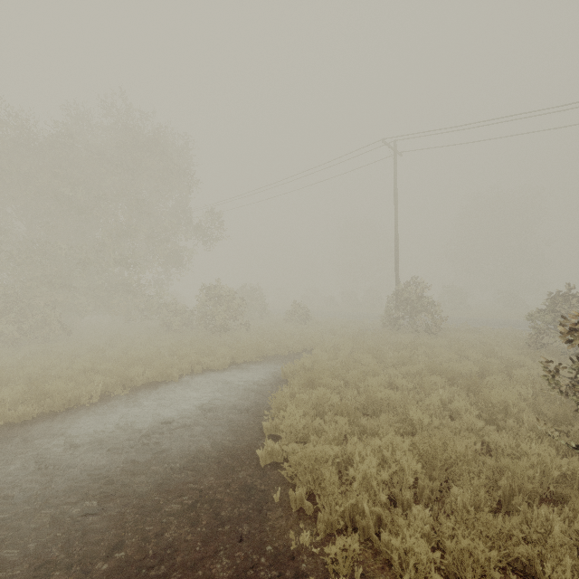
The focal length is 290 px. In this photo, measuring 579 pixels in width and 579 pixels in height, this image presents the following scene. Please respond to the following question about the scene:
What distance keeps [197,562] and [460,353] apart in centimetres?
1200

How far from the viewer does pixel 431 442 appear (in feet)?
15.2

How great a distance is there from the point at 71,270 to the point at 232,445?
57.9 feet

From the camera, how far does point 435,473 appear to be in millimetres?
4504

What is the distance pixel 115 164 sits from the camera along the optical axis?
17016 mm

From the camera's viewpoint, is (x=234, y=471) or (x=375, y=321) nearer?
(x=234, y=471)

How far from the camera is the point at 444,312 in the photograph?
31062 mm

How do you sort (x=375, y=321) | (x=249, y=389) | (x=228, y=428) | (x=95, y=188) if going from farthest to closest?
(x=375, y=321), (x=95, y=188), (x=249, y=389), (x=228, y=428)

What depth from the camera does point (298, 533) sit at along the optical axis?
370 centimetres

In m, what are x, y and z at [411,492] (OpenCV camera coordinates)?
(1.71, 2.85, 4.07)

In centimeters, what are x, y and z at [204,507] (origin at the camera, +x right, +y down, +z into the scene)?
(-123, 313, 415)

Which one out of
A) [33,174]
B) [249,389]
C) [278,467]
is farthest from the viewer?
[33,174]

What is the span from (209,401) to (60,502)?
13.5ft

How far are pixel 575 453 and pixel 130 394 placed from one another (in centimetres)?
1040

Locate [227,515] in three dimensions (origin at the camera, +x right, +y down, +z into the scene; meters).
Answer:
(-0.86, 3.13, 4.02)

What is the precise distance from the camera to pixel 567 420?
6.00 metres

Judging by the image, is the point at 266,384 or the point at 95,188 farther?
the point at 95,188

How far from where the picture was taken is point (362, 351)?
1237cm

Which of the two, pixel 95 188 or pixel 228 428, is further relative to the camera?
pixel 95 188

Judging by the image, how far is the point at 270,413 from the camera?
7234 mm

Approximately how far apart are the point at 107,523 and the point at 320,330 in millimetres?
14812

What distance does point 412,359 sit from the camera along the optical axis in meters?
11.0
